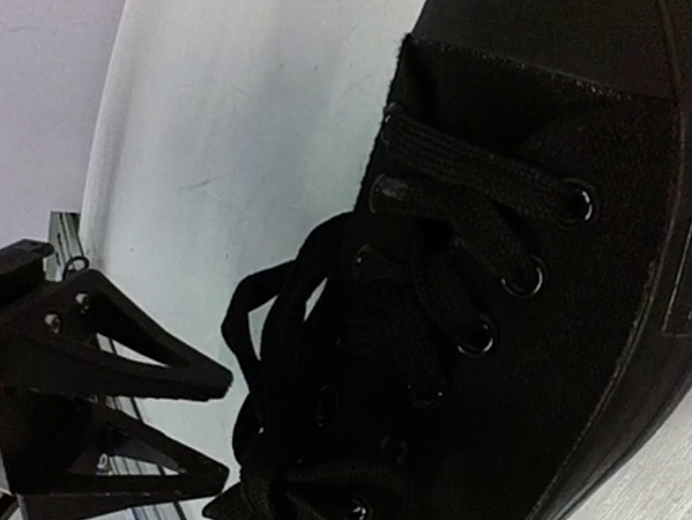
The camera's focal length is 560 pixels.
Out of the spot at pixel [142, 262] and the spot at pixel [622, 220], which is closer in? The spot at pixel [622, 220]
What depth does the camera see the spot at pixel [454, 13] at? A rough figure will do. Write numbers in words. Ten centimetres
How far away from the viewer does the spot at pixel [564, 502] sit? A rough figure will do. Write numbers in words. Ten centimetres
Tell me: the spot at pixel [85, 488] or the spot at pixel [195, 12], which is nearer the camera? The spot at pixel [85, 488]
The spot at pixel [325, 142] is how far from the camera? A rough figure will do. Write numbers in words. Twenty-two centimetres
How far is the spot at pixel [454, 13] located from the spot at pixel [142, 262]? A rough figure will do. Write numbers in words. Thirty-six centimetres
